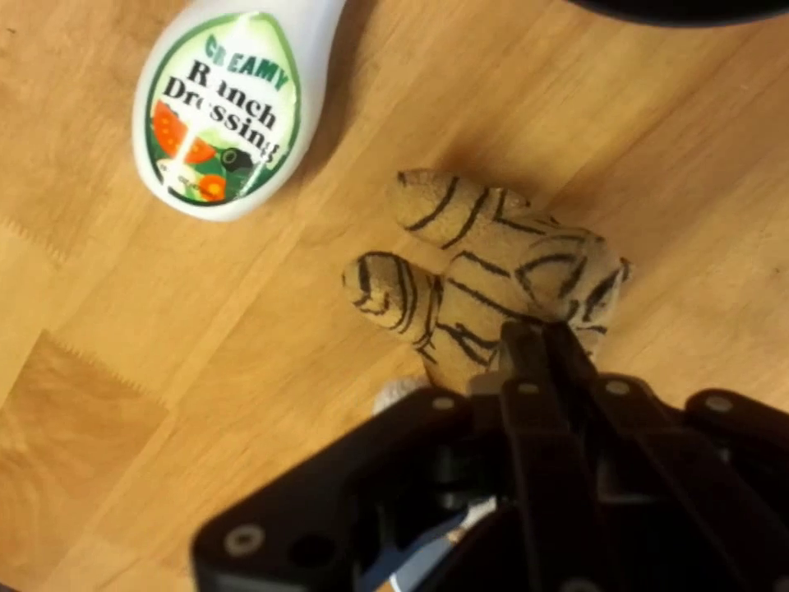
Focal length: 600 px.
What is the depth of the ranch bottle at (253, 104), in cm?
20.7
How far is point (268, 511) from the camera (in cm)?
9.0
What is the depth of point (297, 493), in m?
0.10
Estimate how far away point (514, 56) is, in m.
0.23
